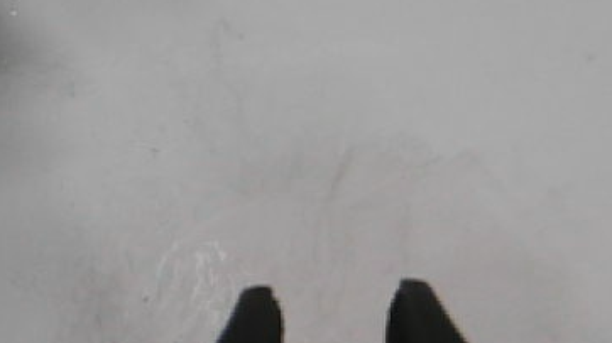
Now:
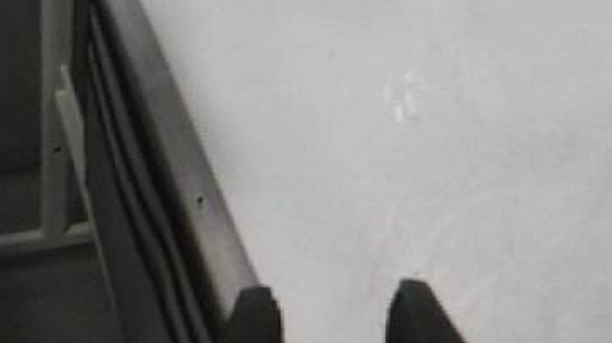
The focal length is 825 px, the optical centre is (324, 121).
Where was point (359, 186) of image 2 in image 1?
[91, 219]
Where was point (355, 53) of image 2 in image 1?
[96, 94]
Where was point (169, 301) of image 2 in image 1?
out of view
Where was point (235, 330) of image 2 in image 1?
on the gripper
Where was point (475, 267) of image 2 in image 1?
[205, 286]
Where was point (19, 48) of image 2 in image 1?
out of view
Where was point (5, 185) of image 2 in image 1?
out of view
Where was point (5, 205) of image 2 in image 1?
out of view
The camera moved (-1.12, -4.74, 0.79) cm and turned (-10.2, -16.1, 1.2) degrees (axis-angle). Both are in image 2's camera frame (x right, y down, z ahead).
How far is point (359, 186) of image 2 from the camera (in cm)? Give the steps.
In image 1: (91, 219)
Lens distortion: small
With the camera's turn undone = (91, 219) rotated by (10.2, 16.1, -1.2) degrees = (330, 72)
Parallax in y = 72 − 186 = -114 px
Pixels from centre = 72 − 121 = -49 px
Depth = (focal length × move down − pixels from centre × move ahead) ÷ parallax = (825 × (-4.74) − (-49) × 0.79) ÷ (-114) = (-3910.5 − (-38.71)) ÷ (-114) = -3871.79 ÷ (-114) = 34.0 cm
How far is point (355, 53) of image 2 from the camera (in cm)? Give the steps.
In image 1: (96, 94)
Lens distortion: small
With the camera's turn undone = (96, 94) rotated by (10.2, 16.1, -1.2) degrees = (330, -50)
Parallax in y = -50 − 53 = -103 px
Pixels from centre = -50 − 121 = -171 px
Depth = (focal length × move down − pixels from centre × move ahead) ÷ parallax = (825 × (-4.74) − (-171) × 0.79) ÷ (-103) = (-3910.5 − (-135.09)) ÷ (-103) = -3775.41 ÷ (-103) = 36.7 cm
